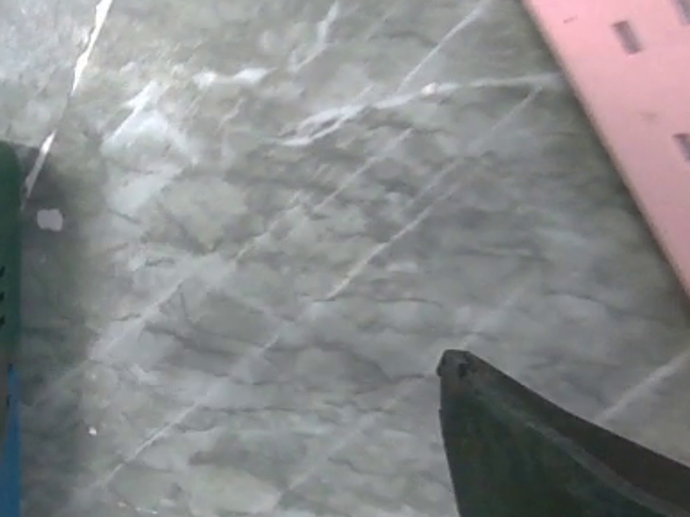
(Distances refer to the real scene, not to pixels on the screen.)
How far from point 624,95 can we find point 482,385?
0.292 feet

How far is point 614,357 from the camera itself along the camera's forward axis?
0.217 metres

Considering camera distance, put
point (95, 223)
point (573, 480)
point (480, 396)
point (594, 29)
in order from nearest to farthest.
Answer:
1. point (573, 480)
2. point (480, 396)
3. point (594, 29)
4. point (95, 223)

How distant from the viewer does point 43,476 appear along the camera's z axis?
0.212 m

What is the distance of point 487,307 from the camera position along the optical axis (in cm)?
21.3

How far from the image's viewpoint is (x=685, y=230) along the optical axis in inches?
7.43

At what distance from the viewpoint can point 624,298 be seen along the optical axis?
0.215 m

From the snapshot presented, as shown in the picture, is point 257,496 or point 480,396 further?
point 257,496

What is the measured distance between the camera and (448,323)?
213mm

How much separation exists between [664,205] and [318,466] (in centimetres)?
11.1

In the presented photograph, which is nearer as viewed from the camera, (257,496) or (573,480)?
(573,480)

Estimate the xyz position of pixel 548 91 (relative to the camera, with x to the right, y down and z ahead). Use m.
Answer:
(0.051, -0.042, 0.205)

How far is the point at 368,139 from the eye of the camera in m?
0.204

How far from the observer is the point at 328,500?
0.219 metres

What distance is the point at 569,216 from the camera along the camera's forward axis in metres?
0.210

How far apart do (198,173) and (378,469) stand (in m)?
0.096

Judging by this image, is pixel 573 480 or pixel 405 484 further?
pixel 405 484

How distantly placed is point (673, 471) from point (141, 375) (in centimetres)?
15.0

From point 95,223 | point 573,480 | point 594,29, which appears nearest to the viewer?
point 573,480

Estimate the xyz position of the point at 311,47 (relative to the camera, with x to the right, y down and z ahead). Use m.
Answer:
(-0.009, -0.054, 0.199)

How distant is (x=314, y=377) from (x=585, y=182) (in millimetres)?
87

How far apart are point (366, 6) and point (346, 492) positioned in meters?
0.131

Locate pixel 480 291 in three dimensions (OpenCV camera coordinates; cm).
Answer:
(3.5, 0.9, 21.2)
